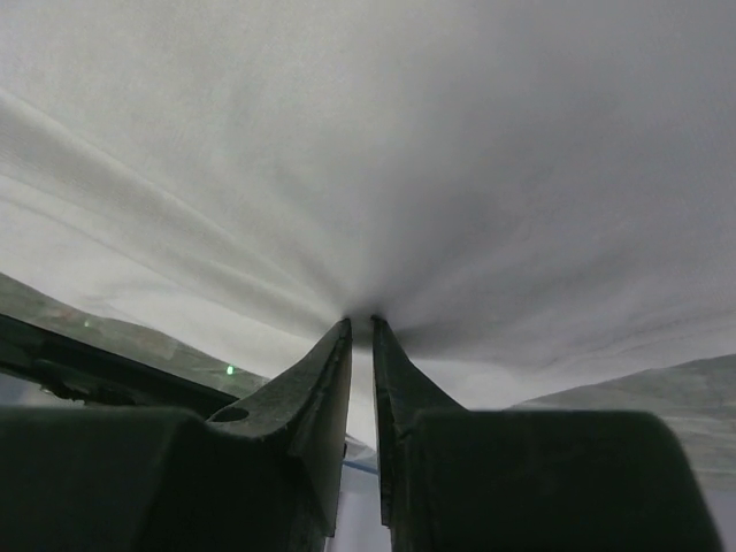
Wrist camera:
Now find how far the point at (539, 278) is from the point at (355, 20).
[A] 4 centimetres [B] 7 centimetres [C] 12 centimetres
B
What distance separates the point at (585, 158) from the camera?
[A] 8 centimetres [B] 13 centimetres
A
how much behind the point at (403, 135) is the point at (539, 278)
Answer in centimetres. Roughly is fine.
3 centimetres
